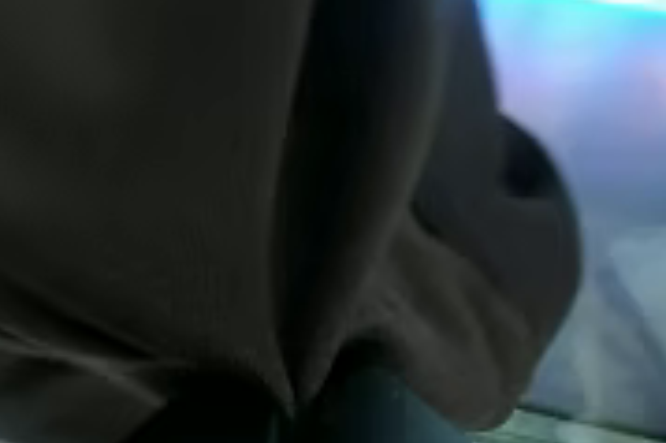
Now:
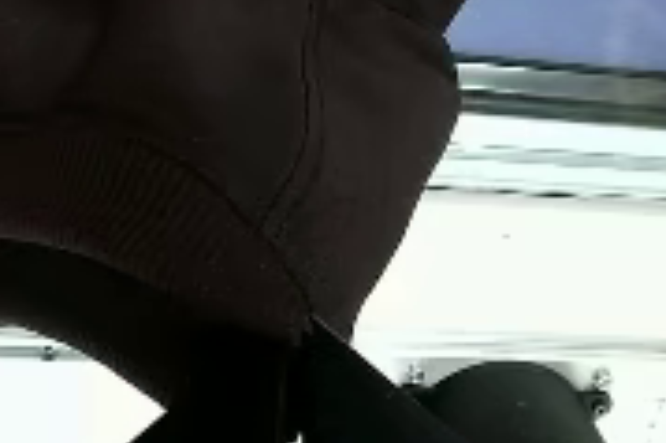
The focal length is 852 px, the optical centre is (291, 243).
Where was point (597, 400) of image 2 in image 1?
out of view
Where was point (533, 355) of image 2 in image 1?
out of view
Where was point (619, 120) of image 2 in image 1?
out of view
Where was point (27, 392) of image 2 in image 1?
out of view
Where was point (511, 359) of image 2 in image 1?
out of view
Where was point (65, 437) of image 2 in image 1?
out of view
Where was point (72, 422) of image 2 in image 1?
out of view
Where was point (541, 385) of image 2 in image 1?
out of view
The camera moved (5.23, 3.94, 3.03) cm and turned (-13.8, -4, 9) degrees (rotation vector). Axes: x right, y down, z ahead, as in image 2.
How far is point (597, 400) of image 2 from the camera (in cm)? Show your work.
Match in image 1: out of view, so can't triangulate
Depth: about 47.0 cm
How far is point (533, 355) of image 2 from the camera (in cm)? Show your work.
Match in image 1: out of view, so can't triangulate
Depth: about 45.6 cm
